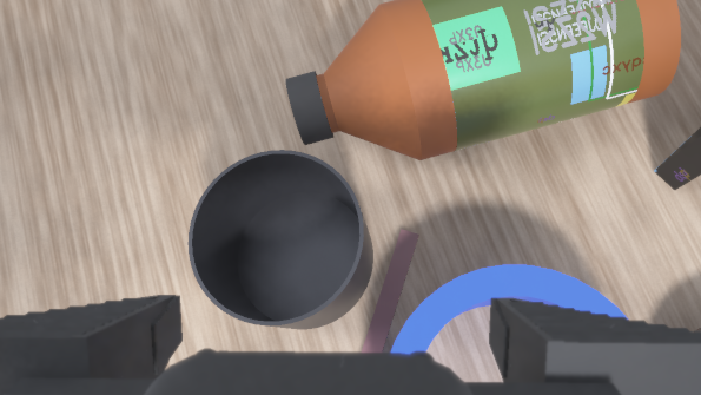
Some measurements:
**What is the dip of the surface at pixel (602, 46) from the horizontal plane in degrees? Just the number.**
35

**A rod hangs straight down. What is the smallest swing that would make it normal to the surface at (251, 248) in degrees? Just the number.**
0

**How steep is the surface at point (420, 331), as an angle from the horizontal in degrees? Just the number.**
0

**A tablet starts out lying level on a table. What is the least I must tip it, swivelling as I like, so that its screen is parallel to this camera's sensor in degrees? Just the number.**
16

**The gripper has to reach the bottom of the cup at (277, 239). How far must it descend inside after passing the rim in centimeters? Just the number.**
5.6

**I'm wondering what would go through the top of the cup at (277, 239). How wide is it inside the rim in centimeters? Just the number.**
6.2

